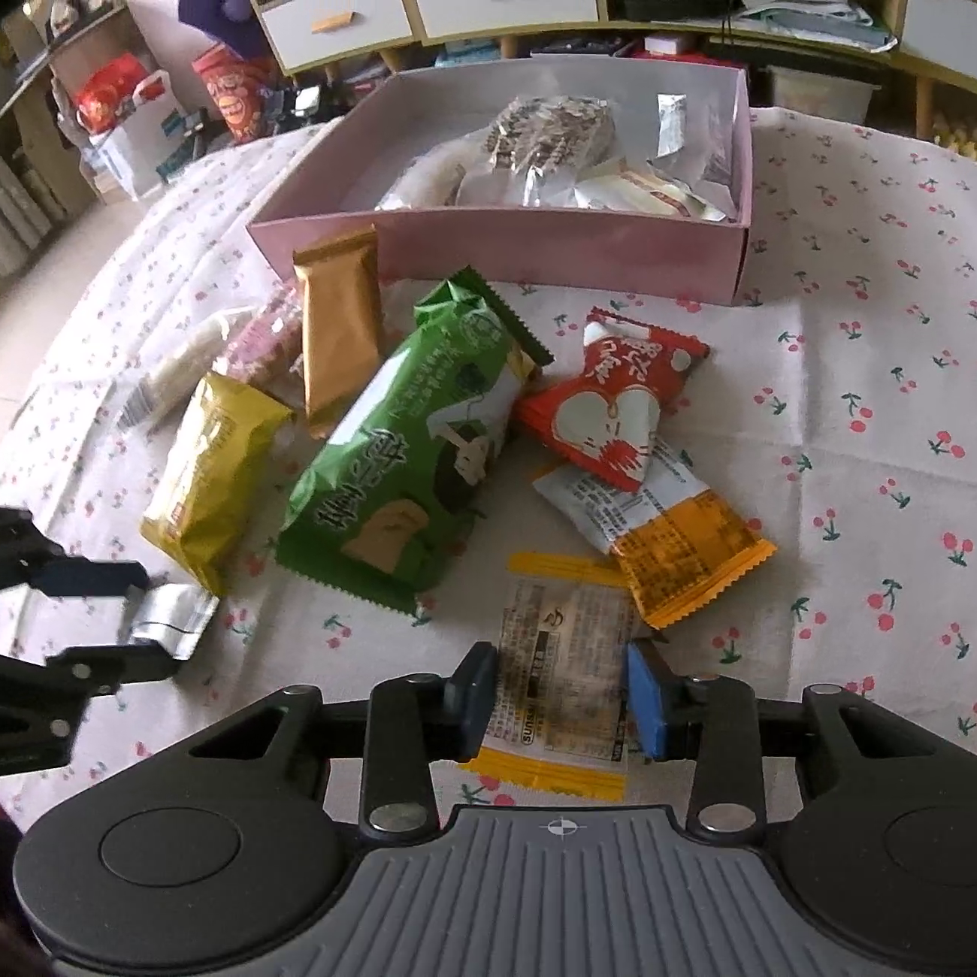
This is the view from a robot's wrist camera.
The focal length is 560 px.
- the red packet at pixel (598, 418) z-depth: 0.19 m
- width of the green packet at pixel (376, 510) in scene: 0.05 m
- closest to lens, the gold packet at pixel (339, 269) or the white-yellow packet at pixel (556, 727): The white-yellow packet
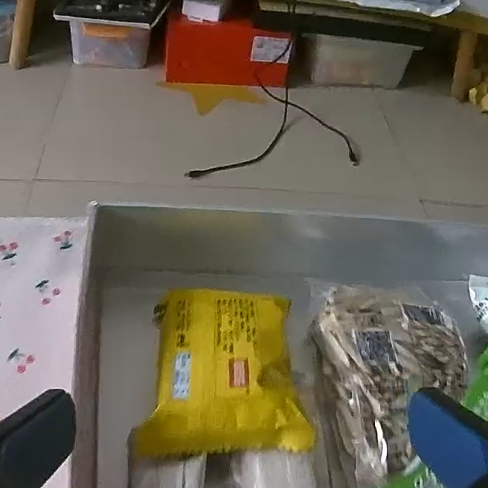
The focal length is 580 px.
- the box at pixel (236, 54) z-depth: 0.98 m
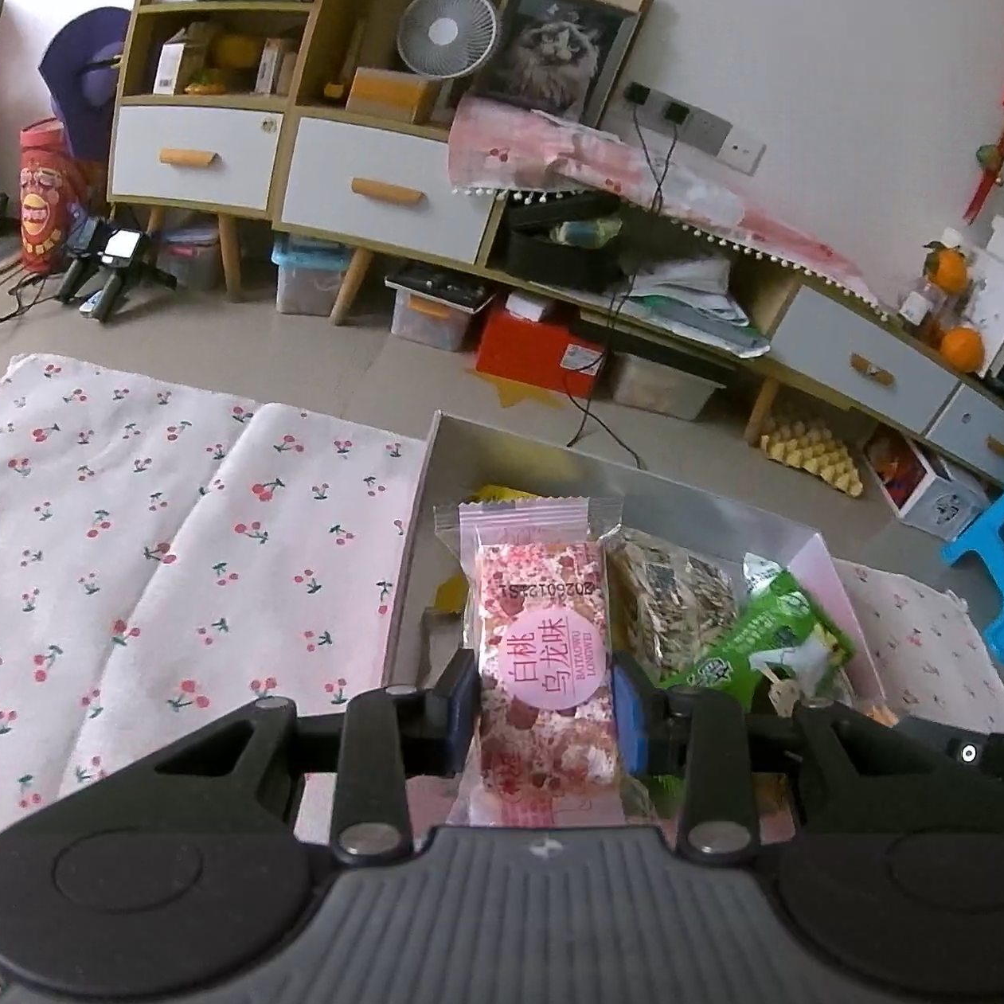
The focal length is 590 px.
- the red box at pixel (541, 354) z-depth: 1.05 m
